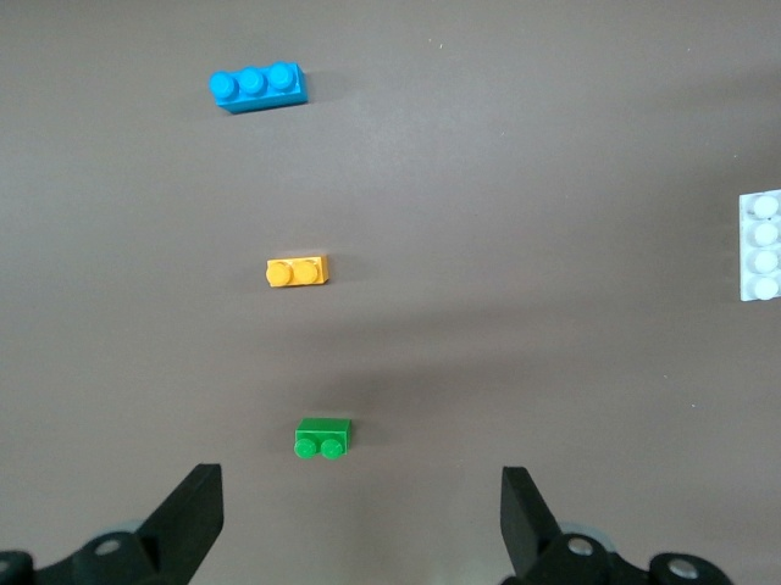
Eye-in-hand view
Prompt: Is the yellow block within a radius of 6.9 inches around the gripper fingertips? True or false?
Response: false

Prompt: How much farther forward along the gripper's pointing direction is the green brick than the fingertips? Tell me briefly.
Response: 15.8 inches from the fingertips.

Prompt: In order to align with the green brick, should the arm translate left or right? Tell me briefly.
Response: From what I can see, left.

